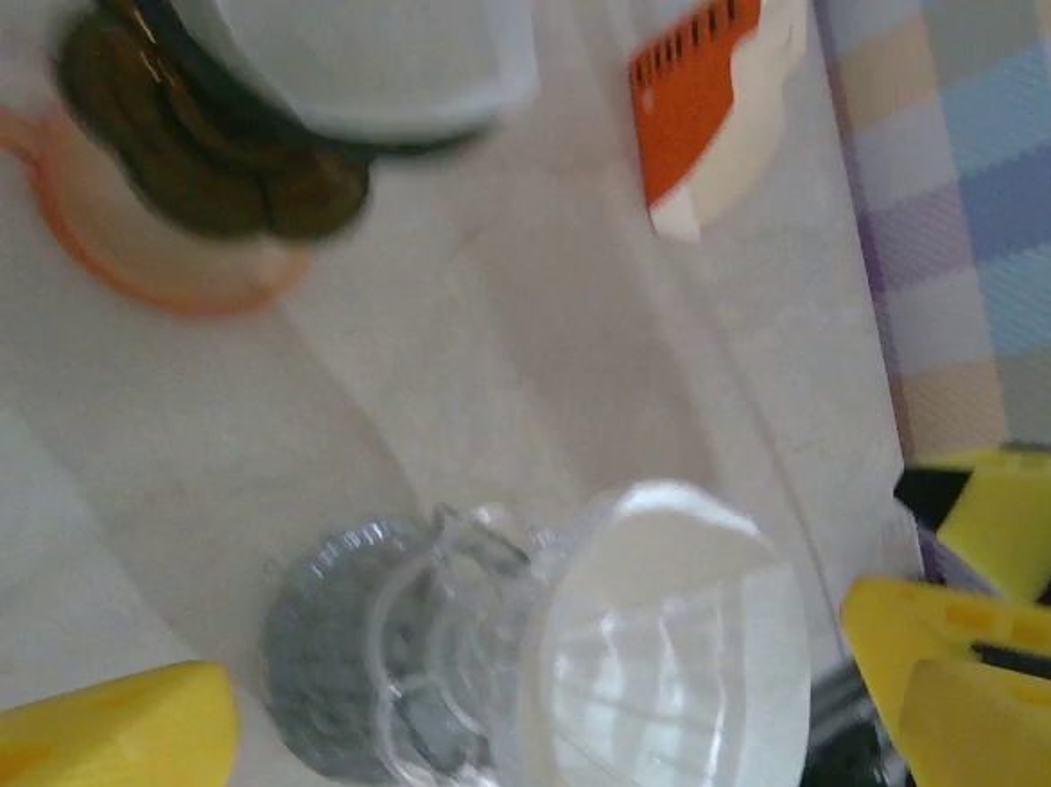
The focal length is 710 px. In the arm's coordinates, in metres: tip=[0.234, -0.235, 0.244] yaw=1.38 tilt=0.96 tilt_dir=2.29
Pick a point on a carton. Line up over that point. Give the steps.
Carton: pixel (691, 90)
Spot straight below the gripper: (161, 640)
Gap right in the image ≈ 0.243 m
Gap up in the image ≈ 0.327 m
Image right, in the arm's axes = (cos(yaw), sin(yaw)) = (cos(1.38), sin(1.38)) = (0.190, 0.982)
Image up, in the arm's axes = (-sin(yaw), cos(yaw)) = (-0.982, 0.190)
Move = gap right * image right + gap up * image up = 0.243 * (0.190, 0.982) + 0.327 * (-0.982, 0.190) = (-0.275, 0.301) m
Goal = tip + move = (0.234, -0.235) + (-0.275, 0.301) = (-0.041, 0.066) m
Distance to move = sqrt((-0.275)^2 + 0.301^2) = 0.408 m
Already lined up (within 0.02 m)? 0.408 >= 0.02, so no
